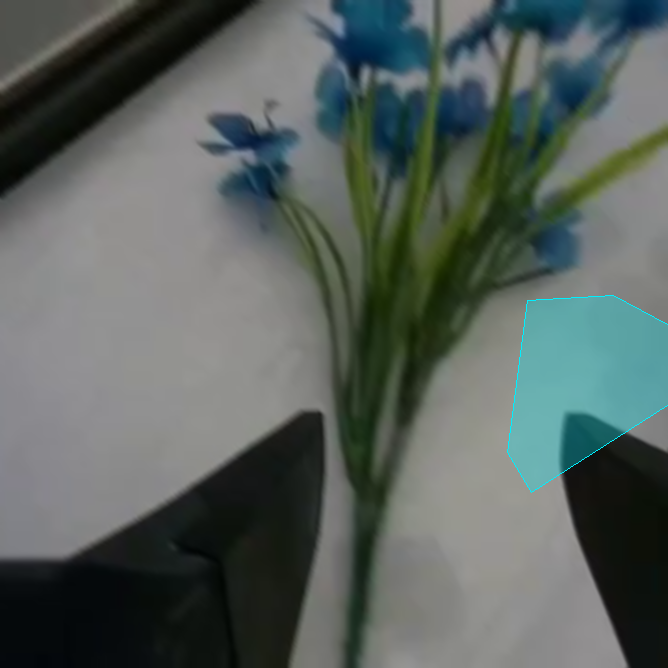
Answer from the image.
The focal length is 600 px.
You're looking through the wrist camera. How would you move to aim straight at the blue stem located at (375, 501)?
Shift it 0.7 inches to the left and 2.5 inches down.
